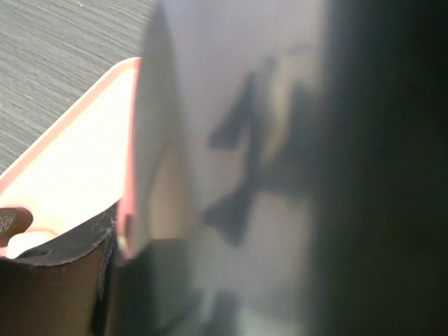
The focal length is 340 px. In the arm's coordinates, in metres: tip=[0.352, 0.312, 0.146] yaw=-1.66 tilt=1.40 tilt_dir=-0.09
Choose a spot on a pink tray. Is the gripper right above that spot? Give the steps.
Pink tray: pixel (67, 177)
Where the gripper would land: (200, 262)
Offset right in the image ≈ -0.110 m
Offset up in the image ≈ 0.067 m
Image right, in the arm's axes = (cos(yaw), sin(yaw)) = (cos(-1.66), sin(-1.66)) = (-0.089, -0.996)
Image up, in the arm's axes = (-sin(yaw), cos(yaw)) = (0.996, -0.089)
Move = offset right × image right + offset up × image up = -0.110 × (-0.089, -0.996) + 0.067 × (0.996, -0.089) = (0.077, 0.104) m
Goal = tip + move = (0.352, 0.312) + (0.077, 0.104) = (0.429, 0.416) m
Length of the move = √(0.077² + 0.104²) = 0.129 m
Lined up (within 0.02 m)? 0.129 ≥ 0.02, so no
